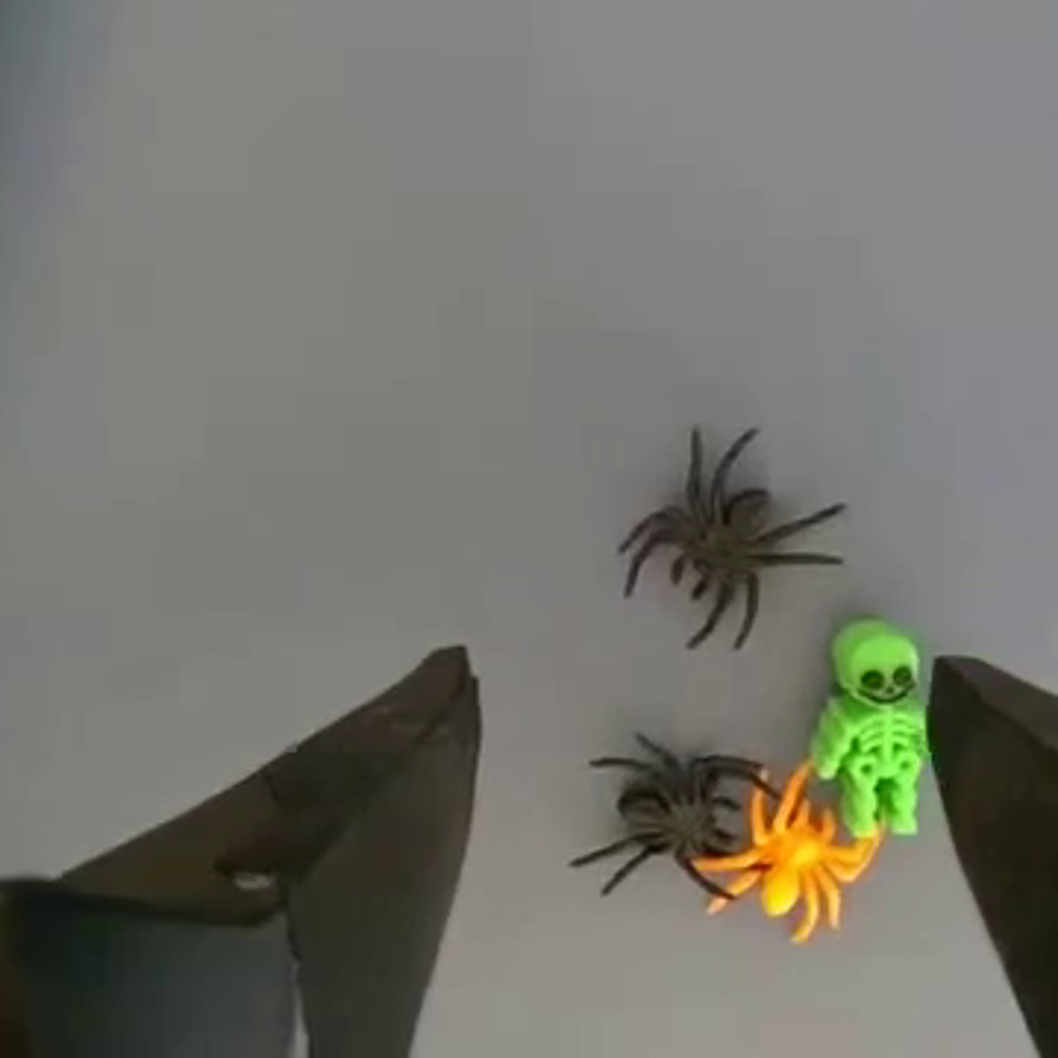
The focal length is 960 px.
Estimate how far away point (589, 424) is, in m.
0.148
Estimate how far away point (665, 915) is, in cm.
16.9
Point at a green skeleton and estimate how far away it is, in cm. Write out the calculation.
Position in the image: (868, 736)
Endpoints: (869, 621), (869, 836)
Apparent span = 836 - 621 = 215 px
True span ~ 3.6 cm
Depth = focal length * true span / apparent span = 960 * 3.6 / 215 = 16.1 cm
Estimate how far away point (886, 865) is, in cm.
16.7
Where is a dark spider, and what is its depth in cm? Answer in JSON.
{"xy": [718, 539], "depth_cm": 15.1}
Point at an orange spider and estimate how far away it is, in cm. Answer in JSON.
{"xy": [792, 862], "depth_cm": 16.4}
